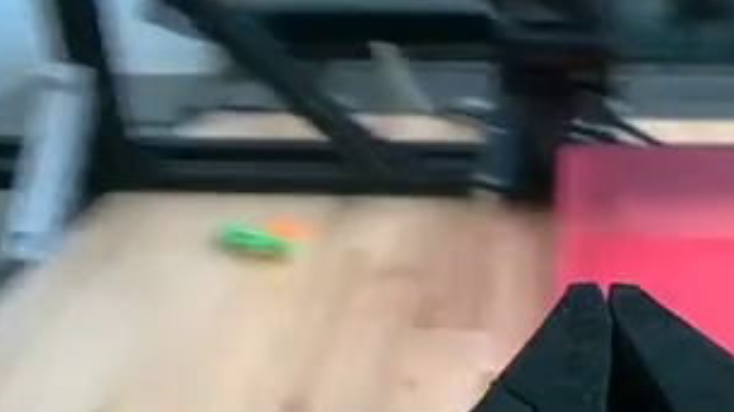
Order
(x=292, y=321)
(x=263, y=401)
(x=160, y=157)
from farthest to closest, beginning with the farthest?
(x=160, y=157) → (x=292, y=321) → (x=263, y=401)

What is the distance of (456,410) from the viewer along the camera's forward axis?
16.27 inches

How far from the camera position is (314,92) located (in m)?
0.635

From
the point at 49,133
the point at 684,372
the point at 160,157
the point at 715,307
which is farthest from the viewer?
the point at 160,157

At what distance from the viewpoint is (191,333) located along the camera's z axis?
1.651 feet

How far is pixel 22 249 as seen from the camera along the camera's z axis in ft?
1.992

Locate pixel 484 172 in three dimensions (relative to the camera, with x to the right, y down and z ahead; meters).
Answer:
(0.095, -0.027, 0.622)

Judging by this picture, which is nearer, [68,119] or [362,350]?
[362,350]

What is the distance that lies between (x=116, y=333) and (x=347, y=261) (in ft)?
0.487

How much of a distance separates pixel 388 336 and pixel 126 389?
0.470ft

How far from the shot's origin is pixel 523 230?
0.583m

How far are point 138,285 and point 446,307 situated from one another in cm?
20.5

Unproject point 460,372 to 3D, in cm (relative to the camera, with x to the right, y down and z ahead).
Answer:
(5.4, 9.3, 44.1)

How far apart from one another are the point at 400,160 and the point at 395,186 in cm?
2.4

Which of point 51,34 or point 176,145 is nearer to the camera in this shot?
point 51,34

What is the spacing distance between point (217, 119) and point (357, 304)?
0.367m

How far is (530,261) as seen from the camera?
53.9 cm

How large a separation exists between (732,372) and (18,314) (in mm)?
533

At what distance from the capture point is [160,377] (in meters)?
0.468

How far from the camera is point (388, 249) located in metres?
0.575

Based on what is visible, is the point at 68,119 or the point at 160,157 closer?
the point at 68,119

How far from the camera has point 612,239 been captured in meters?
0.557

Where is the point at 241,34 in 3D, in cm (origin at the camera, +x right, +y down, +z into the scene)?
(-9.2, -13.2, 63.1)
